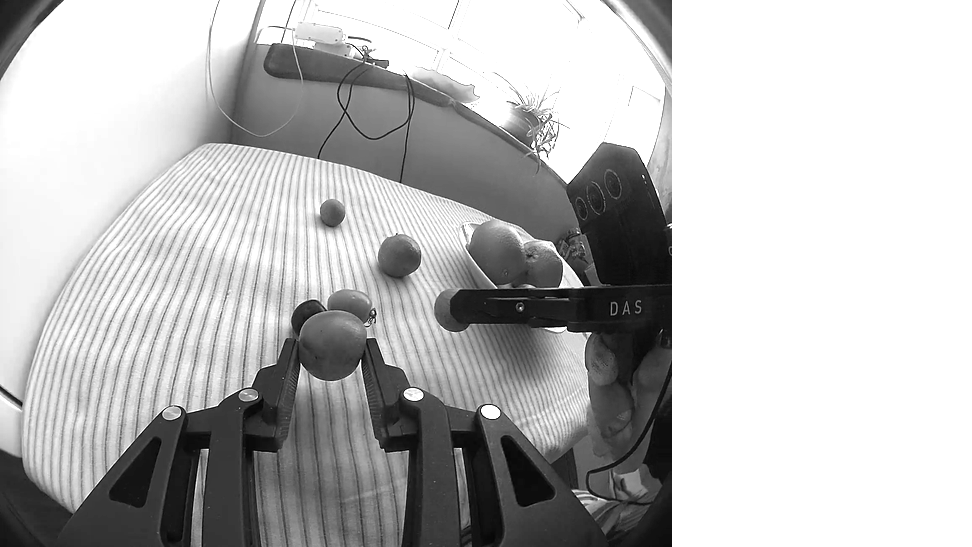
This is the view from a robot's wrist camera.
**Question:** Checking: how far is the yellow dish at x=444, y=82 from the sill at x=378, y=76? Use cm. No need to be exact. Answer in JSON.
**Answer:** {"value_cm": 18}

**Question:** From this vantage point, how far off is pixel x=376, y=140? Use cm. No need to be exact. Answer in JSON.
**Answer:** {"value_cm": 51}

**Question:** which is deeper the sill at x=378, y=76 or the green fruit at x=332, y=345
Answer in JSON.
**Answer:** {"value": "sill"}

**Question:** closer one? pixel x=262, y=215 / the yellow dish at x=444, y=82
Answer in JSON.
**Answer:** {"value": "pixel x=262, y=215"}

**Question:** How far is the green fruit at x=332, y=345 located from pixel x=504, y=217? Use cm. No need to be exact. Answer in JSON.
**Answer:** {"value_cm": 80}

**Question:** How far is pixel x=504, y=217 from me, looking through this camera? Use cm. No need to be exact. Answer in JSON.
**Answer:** {"value_cm": 65}

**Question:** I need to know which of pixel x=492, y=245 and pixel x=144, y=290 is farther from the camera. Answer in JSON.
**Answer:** {"value": "pixel x=492, y=245"}

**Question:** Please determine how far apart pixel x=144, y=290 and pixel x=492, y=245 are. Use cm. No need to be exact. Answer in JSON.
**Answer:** {"value_cm": 29}

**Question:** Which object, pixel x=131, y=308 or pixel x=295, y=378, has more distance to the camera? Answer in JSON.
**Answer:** {"value": "pixel x=131, y=308"}

